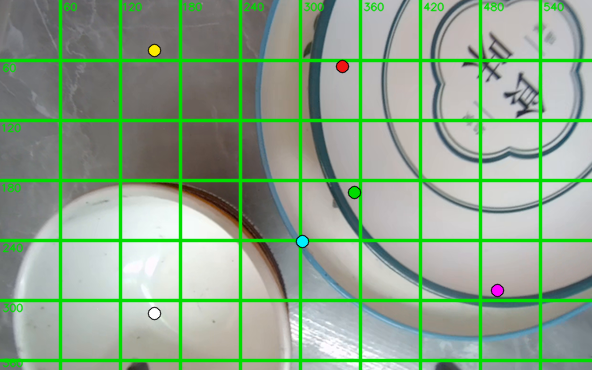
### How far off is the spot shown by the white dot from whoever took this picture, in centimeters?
From the viewpoint of this photo, the spot shown by the white dot is 17.7 cm away.

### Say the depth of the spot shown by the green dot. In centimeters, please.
Measured from the camera, the spot shown by the green dot is 14.2 cm away.

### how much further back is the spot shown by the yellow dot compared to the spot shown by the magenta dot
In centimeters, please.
From the viewpoint, the spot shown by the yellow dot is farther than the spot shown by the magenta dot by approximately 4.2 cm.

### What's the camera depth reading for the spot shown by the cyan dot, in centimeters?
The picture puts the spot shown by the cyan dot at a depth of 14.5 cm.

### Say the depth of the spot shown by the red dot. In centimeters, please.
The distance between the lens and the spot shown by the red dot is 14.0 cm.

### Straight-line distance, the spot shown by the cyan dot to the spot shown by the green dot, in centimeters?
Going straight from the spot shown by the cyan dot to the spot shown by the green dot covers 3.1 cm.

